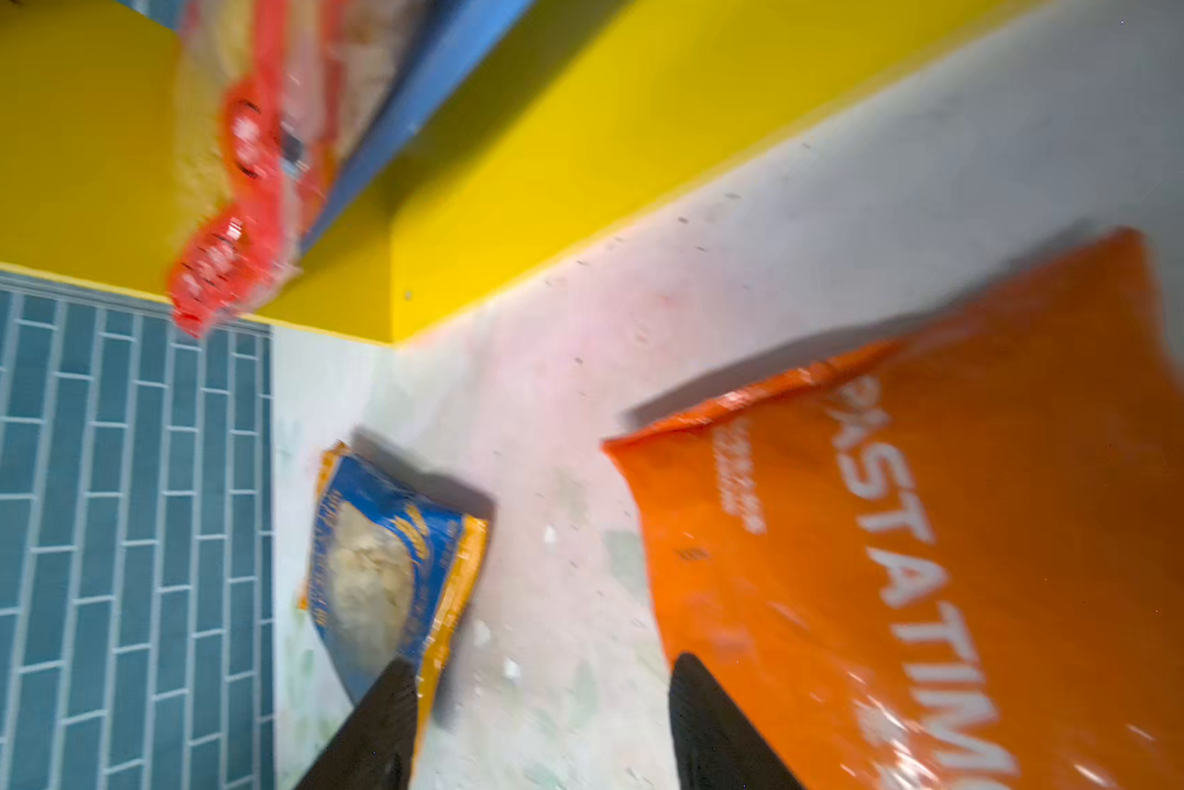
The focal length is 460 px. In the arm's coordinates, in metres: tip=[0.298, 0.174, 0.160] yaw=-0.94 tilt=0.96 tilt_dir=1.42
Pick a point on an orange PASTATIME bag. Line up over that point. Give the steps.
Orange PASTATIME bag: pixel (971, 554)
Going straight down, the gripper lands at: (744, 590)
Error right in the picture ≈ 0.064 m
Error up in the picture ≈ 0.019 m
Picture right, in the arm's axes = (cos(yaw), sin(yaw)) = (cos(-0.94), sin(-0.94)) = (0.590, -0.808)
Picture up, in the arm's axes = (-sin(yaw), cos(yaw)) = (0.808, 0.590)
Move = error right · picture right + error up · picture up = 0.064 · (0.590, -0.808) + 0.019 · (0.808, 0.590) = (0.053, -0.041) m
Target = tip + move = (0.298, 0.174) + (0.053, -0.041) = (0.351, 0.133) m
Length of the move = √(0.053² + (-0.041)²) = 0.067 m
Lined up before the move (within 0.02 m)? 0.067 ≥ 0.02, so no
